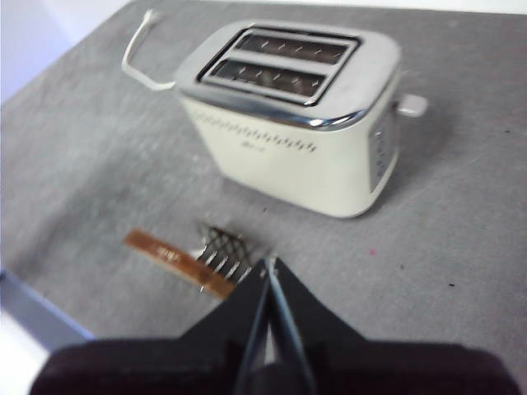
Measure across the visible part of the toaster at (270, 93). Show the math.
Real span ≈ 21.7 cm
Endpoints: (241, 182), (295, 22)
Span in pixels = √((295 - 241)² + (182 - 22)²) = 169 px
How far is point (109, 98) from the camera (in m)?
0.793
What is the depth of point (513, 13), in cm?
65.4
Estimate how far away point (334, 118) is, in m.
0.344
